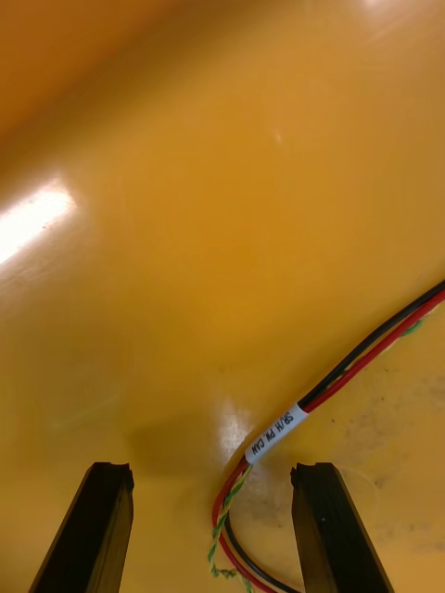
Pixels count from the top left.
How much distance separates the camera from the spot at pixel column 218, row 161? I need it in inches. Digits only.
3.2
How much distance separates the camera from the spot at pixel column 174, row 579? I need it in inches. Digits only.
5.2
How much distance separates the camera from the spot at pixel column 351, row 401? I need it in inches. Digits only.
4.0
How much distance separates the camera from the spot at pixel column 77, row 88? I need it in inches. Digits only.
3.0
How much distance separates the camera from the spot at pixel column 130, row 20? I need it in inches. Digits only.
2.7
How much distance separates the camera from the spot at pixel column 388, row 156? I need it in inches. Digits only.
3.1
